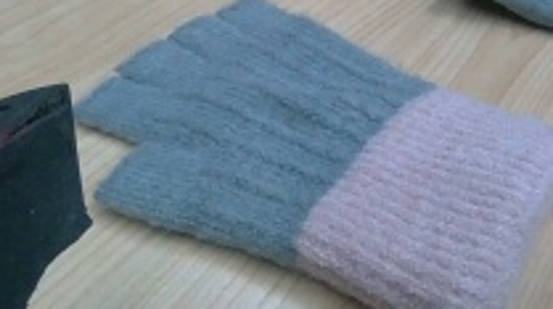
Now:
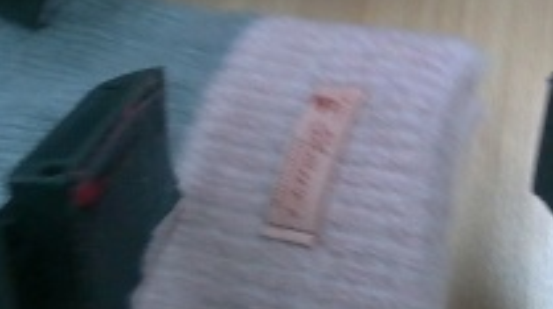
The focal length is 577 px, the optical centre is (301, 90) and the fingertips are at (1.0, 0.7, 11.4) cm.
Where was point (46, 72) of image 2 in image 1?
[265, 64]
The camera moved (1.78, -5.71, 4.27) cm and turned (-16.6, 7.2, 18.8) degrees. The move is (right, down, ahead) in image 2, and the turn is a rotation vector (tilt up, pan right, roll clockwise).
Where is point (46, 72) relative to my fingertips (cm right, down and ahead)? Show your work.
Match in image 1: (265, 64)
Lens distortion: small
Without the rotation = (265, 64) rotated by (16.6, -7.2, -18.8) degrees = (152, -83)
Parallax in y = -83 - 72 = -155 px
Pixels from centre = -83 - 90 = -173 px
Depth = (focal length · move down - pixels from centre · move ahead) / parallax = (577 · (-5.71) - (-173) · 4.27) / (-155) = (-3294.67 - (-738.71)) / (-155) = -2555.96 / (-155) = 16.5 cm
Right of the camera = (x - centre x) · depth / focal length = (46 - 301) · 16.5 / 577 = -7.3 cm
Down from the camera = (y - centre y) · depth / focal length = (72 - 90) · 16.5 / 577 = -0.5 cm
Offset = (right, down, depth) - fingertips = (-7.3, -0.5, 16.5) - (1.0, 0.7, 11.4) = (-8.3, -1.2, 5.1) cm
Between the fingers? no
